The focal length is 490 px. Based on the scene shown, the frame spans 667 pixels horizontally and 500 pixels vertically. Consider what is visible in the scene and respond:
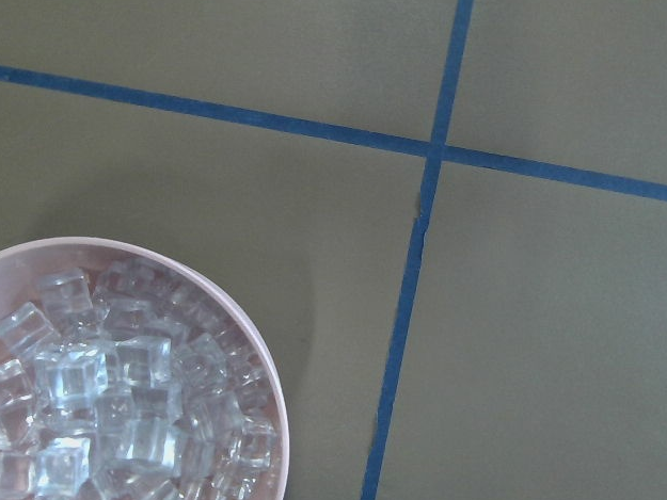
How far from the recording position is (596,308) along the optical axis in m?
0.323

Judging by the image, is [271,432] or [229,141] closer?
[271,432]

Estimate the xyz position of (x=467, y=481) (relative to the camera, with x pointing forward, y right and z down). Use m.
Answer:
(0.332, 0.091, 0.156)

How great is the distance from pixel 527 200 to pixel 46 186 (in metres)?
0.321

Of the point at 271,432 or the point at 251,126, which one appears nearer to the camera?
the point at 271,432

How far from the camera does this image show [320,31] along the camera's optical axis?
321 millimetres

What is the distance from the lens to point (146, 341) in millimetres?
276

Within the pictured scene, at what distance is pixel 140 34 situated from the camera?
1.071 ft

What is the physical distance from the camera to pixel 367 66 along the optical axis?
32.1cm

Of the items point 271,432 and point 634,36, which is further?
point 634,36

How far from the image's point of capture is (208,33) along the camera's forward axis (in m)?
0.324

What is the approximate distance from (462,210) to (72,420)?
26.9 cm

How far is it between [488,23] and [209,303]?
247 millimetres

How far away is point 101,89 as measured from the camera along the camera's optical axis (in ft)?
1.080

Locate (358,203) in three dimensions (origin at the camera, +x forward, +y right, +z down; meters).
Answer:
(0.326, 0.016, -0.031)

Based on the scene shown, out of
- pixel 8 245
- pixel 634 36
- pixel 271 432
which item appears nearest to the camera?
pixel 271 432

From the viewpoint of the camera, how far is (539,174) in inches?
12.59

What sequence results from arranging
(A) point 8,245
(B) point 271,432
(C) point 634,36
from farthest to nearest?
(A) point 8,245, (C) point 634,36, (B) point 271,432

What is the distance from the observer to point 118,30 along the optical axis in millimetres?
327

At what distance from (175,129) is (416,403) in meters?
0.244

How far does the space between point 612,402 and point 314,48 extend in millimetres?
305

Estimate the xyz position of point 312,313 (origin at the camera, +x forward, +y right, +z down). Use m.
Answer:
(0.330, -0.014, 0.043)

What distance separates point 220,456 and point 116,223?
0.546 feet
